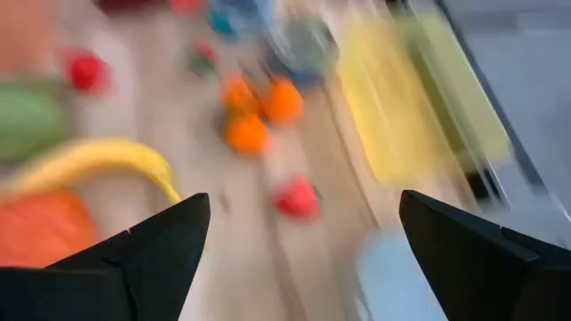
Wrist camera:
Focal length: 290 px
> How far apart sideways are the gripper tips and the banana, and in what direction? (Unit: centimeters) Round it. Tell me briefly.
Just about 19 cm left.
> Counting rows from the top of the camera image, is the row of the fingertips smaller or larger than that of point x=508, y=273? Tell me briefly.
The row number is smaller for the fingertips.
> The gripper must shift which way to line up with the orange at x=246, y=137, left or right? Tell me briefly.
That's left.
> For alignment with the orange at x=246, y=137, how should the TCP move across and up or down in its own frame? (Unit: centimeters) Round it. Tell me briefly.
The gripper should go 5 cm left and 3 cm down.
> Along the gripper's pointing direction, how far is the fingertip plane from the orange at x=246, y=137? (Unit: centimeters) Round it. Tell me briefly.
Approximately 18 cm.
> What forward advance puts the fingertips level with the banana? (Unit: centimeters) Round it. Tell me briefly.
Roughly 15 cm ahead of the tips.
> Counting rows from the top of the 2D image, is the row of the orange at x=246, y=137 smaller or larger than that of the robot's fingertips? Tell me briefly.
The row number is smaller for the orange at x=246, y=137.
